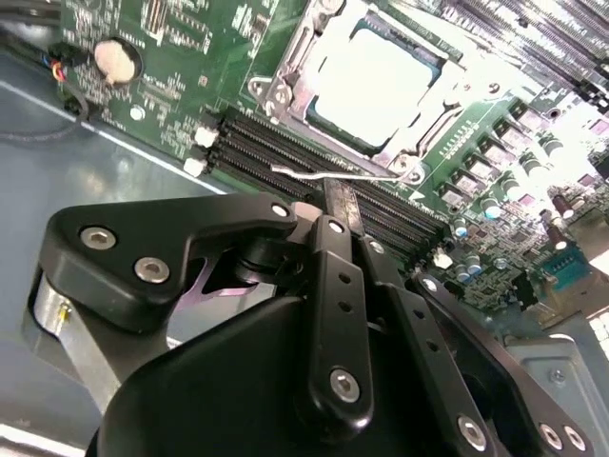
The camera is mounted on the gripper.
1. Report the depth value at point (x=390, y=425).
7.0 cm
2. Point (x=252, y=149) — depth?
20.7 cm
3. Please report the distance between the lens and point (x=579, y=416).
17.3 cm
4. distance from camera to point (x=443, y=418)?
6.7 cm
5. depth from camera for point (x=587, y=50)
15.4 cm
